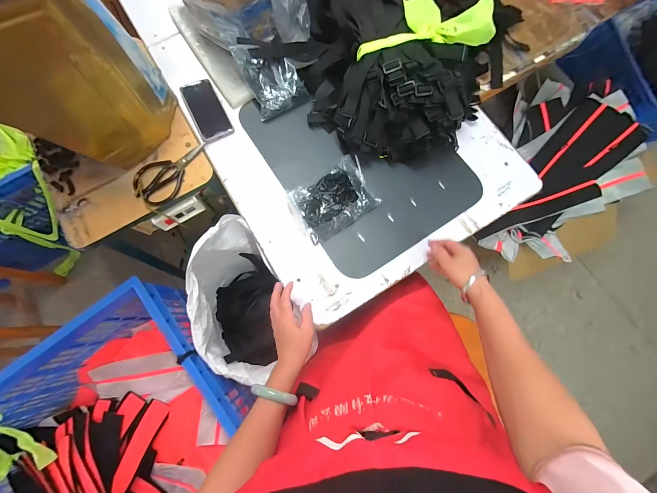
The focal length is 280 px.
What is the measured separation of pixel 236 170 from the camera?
0.64m

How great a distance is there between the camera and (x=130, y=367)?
0.98 m

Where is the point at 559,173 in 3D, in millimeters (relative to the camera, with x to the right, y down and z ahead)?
(838, -264, 1024)

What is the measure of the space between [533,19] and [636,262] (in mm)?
1147

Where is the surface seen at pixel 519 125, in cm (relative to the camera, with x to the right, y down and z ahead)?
(71.9, -45.4, 105.9)

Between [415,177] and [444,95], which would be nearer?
[444,95]

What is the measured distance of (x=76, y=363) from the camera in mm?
853

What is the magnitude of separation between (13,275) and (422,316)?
1479 millimetres

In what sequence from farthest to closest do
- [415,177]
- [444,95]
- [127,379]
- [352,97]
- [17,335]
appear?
[17,335] → [127,379] → [415,177] → [352,97] → [444,95]

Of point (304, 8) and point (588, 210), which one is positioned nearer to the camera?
point (304, 8)

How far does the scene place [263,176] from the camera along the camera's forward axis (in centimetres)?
63.8

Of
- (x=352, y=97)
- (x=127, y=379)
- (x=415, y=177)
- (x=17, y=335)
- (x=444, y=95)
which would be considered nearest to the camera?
(x=444, y=95)

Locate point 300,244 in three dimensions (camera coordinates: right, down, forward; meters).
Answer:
(-0.059, -0.005, 0.595)

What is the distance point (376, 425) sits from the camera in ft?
1.09

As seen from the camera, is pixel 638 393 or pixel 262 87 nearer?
pixel 262 87

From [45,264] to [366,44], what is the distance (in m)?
1.51

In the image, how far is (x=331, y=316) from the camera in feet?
1.85

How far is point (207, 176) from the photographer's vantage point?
0.64 m

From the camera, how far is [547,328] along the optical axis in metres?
1.18

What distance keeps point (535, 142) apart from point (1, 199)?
73.12 inches

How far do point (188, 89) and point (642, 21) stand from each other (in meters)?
1.76

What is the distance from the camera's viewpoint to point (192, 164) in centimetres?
63.5

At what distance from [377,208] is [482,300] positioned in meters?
0.28
